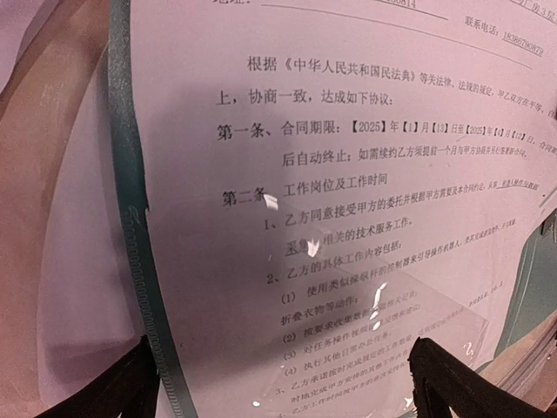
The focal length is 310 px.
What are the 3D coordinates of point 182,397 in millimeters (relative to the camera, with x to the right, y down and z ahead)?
(-38, 74, 102)

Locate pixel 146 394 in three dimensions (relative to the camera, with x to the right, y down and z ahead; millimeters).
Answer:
(-44, 61, 83)

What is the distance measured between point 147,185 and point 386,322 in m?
0.119

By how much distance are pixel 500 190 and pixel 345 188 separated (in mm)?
109

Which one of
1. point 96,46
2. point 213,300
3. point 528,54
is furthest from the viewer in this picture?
point 528,54

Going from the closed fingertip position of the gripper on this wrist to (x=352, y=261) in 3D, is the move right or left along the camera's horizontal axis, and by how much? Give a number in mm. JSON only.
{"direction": "right", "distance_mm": 27}

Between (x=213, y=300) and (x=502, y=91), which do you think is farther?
(x=502, y=91)

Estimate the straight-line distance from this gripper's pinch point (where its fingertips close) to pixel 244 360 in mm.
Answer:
24

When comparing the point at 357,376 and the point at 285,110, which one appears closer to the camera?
the point at 285,110

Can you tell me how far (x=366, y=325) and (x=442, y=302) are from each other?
0.169 ft

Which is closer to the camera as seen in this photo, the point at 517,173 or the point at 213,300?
the point at 213,300

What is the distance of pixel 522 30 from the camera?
4.70 inches

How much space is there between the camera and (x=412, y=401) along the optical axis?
16.2 centimetres

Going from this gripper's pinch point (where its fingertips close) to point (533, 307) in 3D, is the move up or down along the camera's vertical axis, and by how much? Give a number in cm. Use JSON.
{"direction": "down", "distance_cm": 4.1}

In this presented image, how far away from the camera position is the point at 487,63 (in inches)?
4.64

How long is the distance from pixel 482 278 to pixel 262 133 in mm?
159

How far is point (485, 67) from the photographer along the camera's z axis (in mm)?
118

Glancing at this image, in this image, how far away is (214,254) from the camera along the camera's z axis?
0.311 ft

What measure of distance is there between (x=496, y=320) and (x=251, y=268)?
0.652ft

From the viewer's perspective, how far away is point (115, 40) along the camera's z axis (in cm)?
6.7

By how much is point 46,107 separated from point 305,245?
96mm

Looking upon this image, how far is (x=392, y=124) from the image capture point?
108mm

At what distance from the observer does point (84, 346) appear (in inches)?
3.44

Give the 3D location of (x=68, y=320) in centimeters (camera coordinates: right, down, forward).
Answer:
(-7.3, 3.8, 8.4)

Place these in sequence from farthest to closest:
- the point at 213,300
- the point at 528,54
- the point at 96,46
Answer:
the point at 528,54 > the point at 213,300 > the point at 96,46

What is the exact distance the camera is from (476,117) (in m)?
0.123

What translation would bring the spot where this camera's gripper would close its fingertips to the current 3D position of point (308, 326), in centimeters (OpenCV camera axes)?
(1.0, -0.4, 2.4)
